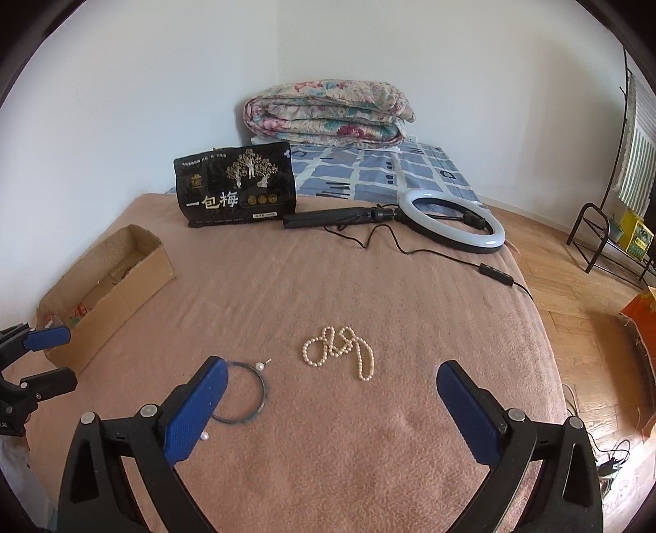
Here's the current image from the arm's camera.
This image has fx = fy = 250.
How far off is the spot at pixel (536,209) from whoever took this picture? It's 51.6 in away.
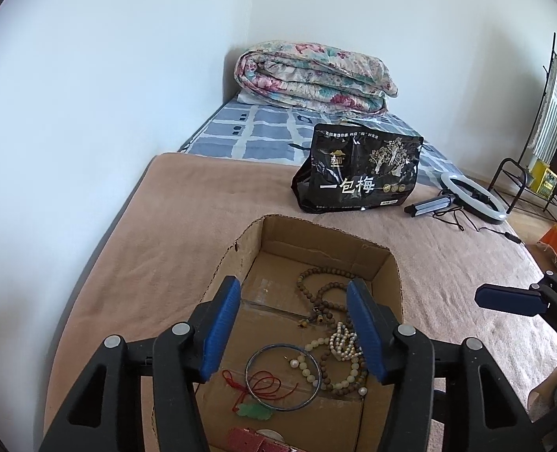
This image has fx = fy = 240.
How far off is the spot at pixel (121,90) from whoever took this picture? It's 10.8 in away.
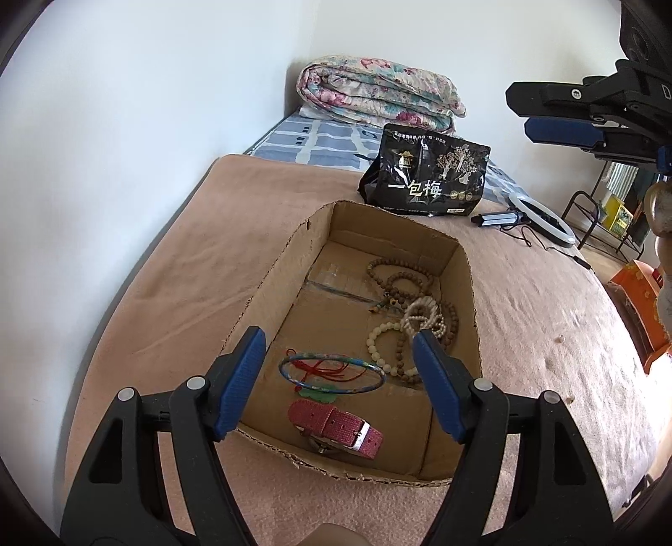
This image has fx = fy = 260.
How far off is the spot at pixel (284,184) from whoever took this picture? It's 17.5 in away.
